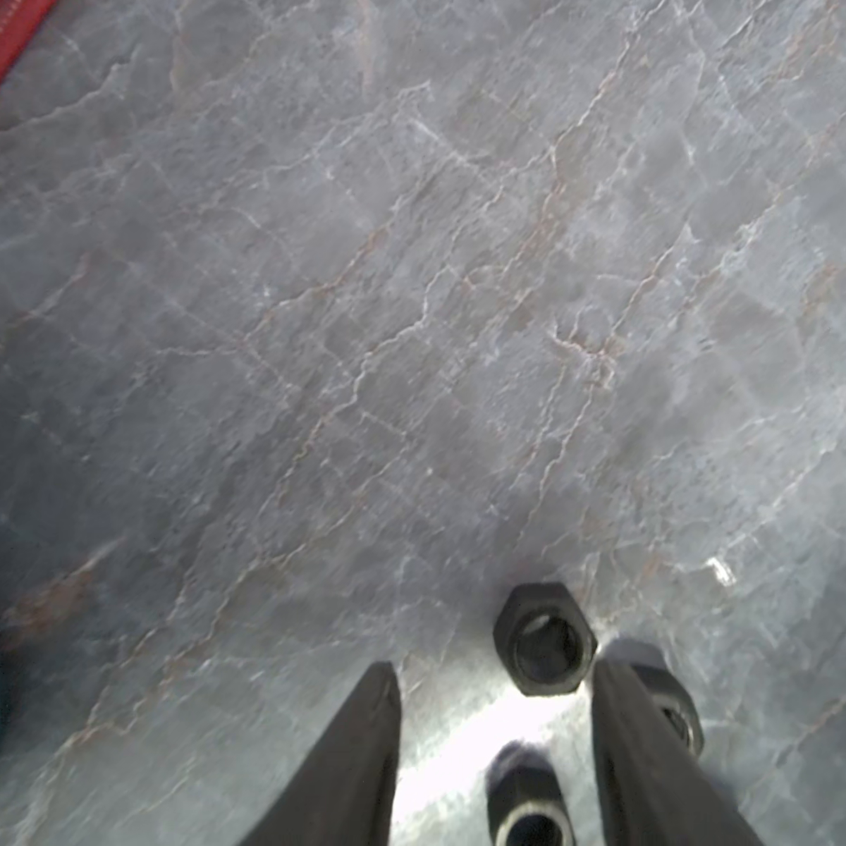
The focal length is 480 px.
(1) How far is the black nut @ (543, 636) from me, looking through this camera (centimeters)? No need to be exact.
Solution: Its depth is about 13 centimetres.
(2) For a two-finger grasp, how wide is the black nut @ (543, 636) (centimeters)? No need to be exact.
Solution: Roughly 2 centimetres.
